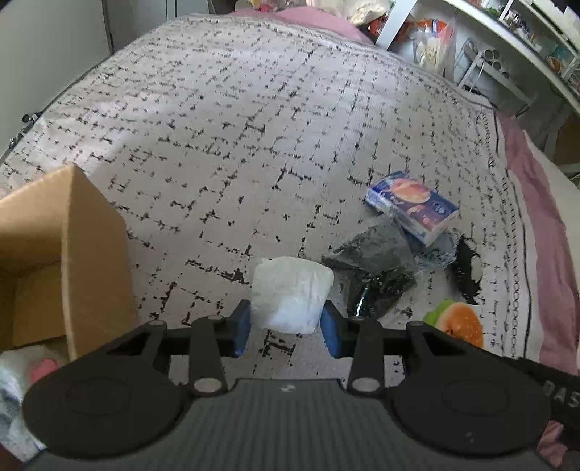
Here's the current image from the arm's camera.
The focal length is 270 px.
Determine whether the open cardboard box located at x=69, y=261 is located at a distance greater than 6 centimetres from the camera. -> yes
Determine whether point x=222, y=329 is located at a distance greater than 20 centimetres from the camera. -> no
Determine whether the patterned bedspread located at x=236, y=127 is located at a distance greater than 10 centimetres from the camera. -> yes
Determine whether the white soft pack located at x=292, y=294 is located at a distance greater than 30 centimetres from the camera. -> no
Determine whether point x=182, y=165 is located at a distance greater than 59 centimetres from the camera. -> no
